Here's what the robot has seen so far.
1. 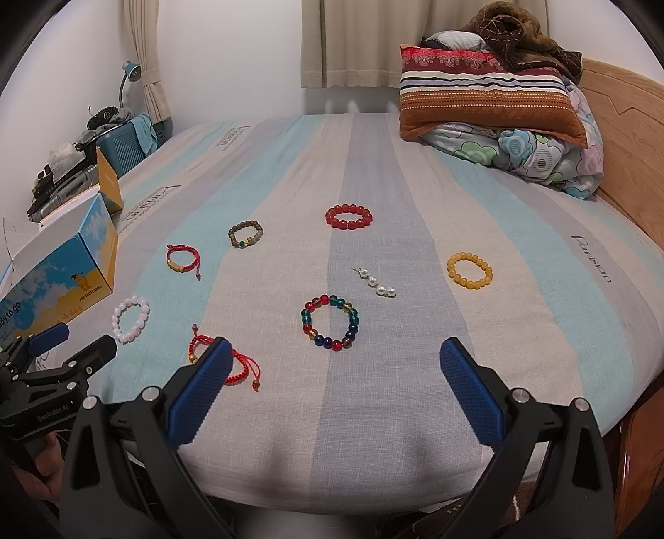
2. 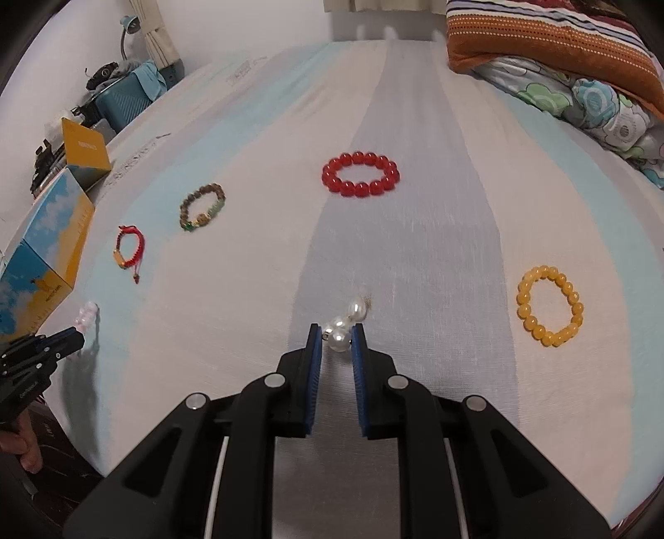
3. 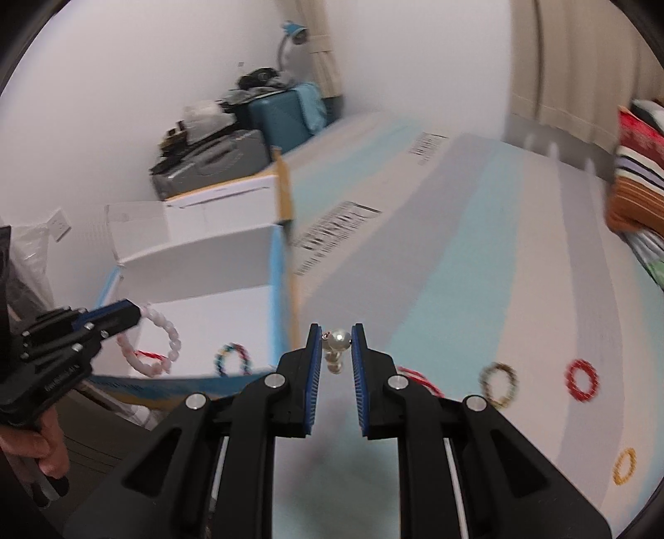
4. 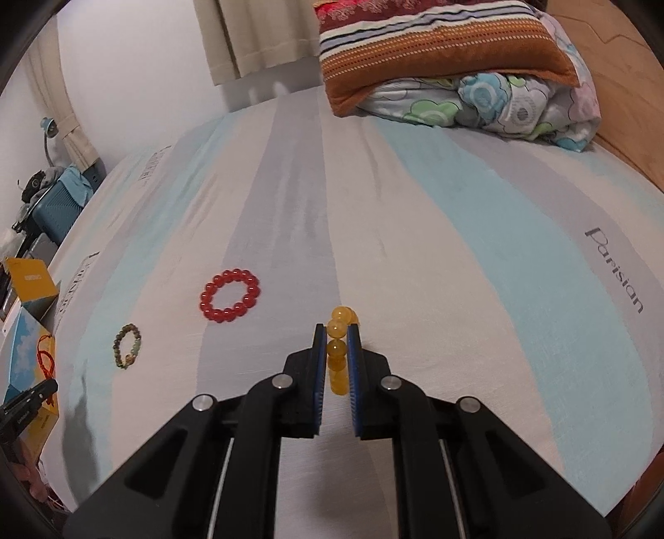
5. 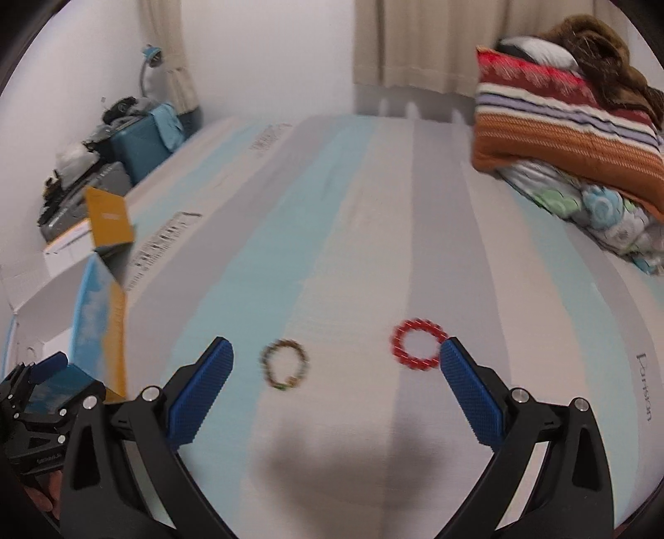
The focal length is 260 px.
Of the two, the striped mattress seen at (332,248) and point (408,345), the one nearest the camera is point (408,345).
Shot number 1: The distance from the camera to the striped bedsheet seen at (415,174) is 578 millimeters.
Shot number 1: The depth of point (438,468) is 147 millimeters.
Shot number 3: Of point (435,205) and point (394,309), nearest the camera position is point (394,309).
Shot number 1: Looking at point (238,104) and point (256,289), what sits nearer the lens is point (256,289).
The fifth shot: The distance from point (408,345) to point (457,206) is 367 millimeters.
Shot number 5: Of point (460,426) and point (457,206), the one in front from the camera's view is point (460,426).
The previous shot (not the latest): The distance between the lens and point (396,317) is 220 millimeters.
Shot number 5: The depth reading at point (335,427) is 233 millimeters.
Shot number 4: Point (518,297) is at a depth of 204 millimeters.
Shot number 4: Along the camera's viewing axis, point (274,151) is 541 millimeters out.
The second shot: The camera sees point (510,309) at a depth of 147 millimeters.
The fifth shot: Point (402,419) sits 234 millimeters from the camera.
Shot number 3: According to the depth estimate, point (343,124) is 1005 millimeters from the camera.
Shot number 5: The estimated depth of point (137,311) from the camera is 337 millimeters.
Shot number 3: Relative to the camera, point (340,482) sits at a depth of 212 millimeters.
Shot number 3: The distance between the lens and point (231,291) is 434 millimeters.
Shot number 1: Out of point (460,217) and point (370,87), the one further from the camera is point (370,87).
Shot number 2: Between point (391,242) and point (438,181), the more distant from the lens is point (438,181).
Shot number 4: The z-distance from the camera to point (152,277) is 318 millimeters.
